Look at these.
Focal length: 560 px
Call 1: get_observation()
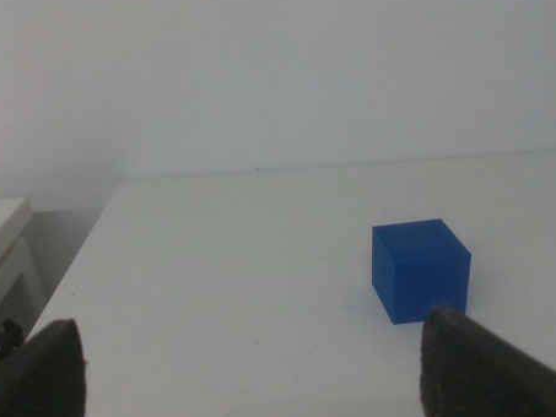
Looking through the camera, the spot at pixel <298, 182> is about 0.620 m away.
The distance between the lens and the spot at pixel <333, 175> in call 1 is 0.625 m.
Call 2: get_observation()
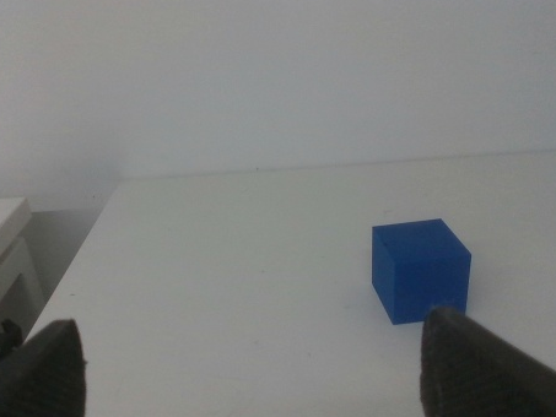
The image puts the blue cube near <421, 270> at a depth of 0.371 m.
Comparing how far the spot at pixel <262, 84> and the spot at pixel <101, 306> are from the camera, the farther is the spot at pixel <262, 84>.
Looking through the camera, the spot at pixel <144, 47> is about 0.581 m away.
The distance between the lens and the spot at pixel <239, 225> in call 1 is 0.539 m.
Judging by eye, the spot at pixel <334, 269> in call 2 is 0.460 m from the camera.
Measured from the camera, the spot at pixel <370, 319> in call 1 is 0.399 m away.
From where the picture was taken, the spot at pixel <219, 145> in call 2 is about 0.636 m away.
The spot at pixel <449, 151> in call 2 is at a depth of 0.641 m.
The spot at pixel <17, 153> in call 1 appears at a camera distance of 0.639 m.
